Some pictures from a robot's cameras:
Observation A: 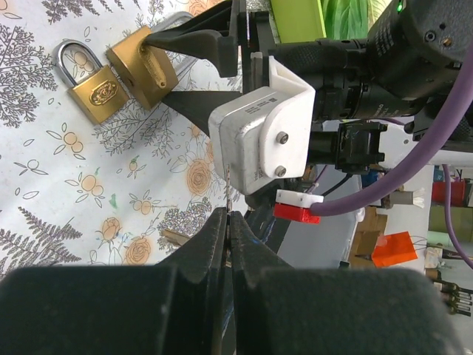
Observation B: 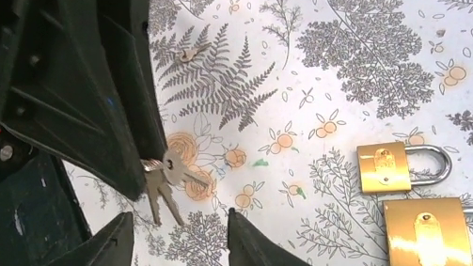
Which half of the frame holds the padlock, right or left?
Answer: right
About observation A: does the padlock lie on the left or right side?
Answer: left
